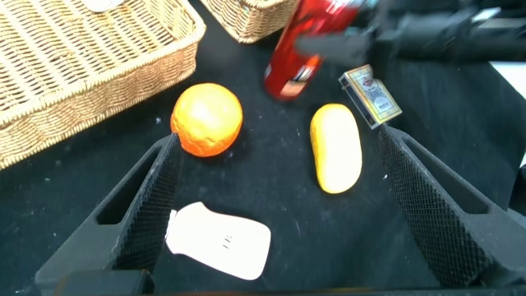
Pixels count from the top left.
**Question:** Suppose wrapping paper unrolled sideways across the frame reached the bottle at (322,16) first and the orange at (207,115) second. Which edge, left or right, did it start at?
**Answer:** Right.

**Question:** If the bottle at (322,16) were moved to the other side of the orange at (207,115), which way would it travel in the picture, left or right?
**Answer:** Left.

